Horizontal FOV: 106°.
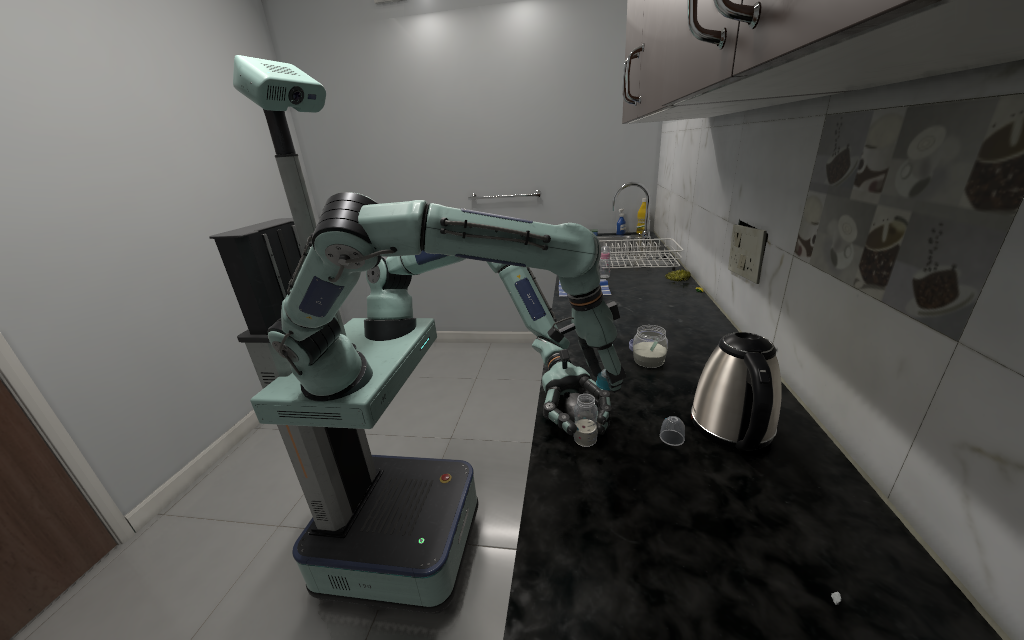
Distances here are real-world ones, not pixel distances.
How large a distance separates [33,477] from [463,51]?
2800 mm

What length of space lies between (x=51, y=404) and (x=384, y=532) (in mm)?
1350

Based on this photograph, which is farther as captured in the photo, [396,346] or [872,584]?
[396,346]

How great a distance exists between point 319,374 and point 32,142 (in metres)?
1.568

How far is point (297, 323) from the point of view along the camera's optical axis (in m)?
0.778

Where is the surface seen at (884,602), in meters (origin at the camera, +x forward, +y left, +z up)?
(0.518, -0.497, -0.377)

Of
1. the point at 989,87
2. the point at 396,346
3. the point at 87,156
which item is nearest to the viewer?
the point at 989,87

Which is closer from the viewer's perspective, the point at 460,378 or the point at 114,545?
the point at 114,545

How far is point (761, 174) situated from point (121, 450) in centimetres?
264.3

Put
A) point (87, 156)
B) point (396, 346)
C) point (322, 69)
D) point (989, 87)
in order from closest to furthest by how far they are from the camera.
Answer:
point (989, 87), point (396, 346), point (87, 156), point (322, 69)

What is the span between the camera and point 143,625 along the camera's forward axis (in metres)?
1.367

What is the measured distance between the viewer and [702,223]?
63.47 inches

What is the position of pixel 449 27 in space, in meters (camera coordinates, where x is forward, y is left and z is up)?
(2.327, 0.374, 1.751)

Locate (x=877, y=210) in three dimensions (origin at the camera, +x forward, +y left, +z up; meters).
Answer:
(0.676, -0.635, 0.190)

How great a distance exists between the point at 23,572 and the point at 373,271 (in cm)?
166.7

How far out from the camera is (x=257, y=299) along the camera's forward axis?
1.011 meters

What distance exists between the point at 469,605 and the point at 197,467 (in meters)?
1.619

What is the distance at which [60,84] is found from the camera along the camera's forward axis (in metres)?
1.476

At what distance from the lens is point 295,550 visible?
1.306 meters

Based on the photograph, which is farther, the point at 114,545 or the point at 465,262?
the point at 465,262

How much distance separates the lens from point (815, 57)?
0.338 meters

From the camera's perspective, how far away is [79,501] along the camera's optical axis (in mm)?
1535

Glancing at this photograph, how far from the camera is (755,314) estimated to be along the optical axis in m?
1.135
